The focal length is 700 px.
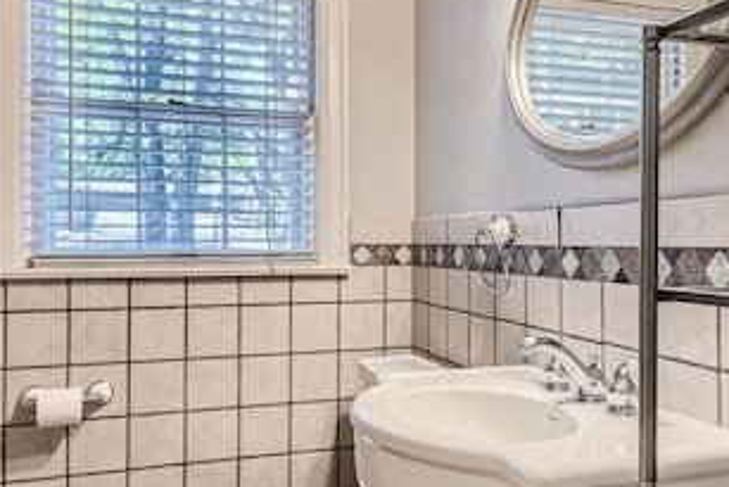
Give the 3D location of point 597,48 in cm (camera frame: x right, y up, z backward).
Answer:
(46, 38, -133)

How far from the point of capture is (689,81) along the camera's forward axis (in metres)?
1.05

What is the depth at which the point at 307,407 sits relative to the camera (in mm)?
2063

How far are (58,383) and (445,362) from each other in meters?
1.03

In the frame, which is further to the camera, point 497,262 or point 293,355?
point 293,355

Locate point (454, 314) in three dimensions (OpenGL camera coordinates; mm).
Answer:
(250, -193, -1874)

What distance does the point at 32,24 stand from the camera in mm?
1895

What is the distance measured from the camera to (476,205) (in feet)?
5.83

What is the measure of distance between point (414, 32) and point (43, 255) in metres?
1.25

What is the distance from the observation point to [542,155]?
148 cm

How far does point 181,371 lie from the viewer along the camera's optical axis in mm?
1966

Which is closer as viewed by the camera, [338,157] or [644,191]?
[644,191]

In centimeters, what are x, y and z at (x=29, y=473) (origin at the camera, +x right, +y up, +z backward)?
(-86, -60, -187)

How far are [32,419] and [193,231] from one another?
0.63 meters

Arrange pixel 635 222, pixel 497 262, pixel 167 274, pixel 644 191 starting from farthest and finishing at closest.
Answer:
pixel 167 274
pixel 497 262
pixel 635 222
pixel 644 191

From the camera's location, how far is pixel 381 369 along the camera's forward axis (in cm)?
193

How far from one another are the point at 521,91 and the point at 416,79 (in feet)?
2.17

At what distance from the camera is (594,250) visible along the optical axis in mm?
1287

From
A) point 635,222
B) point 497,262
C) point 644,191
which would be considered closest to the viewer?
point 644,191

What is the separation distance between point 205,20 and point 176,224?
59 cm

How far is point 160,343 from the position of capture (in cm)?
195

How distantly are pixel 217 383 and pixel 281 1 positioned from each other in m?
1.13
